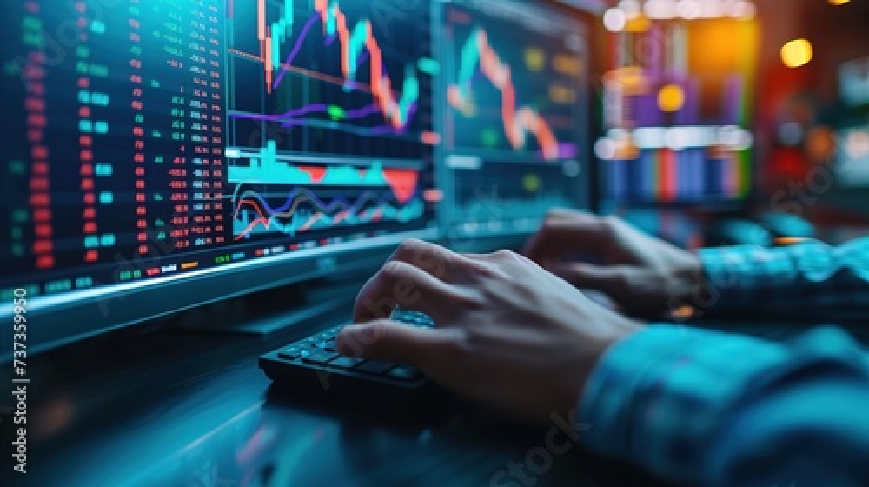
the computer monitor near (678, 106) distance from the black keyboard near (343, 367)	81.1 centimetres
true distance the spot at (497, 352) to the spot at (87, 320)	22.9 centimetres
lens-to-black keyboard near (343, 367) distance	42.6 centimetres
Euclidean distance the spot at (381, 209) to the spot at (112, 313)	30.1 centimetres
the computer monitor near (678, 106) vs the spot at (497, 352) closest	the spot at (497, 352)
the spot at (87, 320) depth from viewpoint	41.7 centimetres
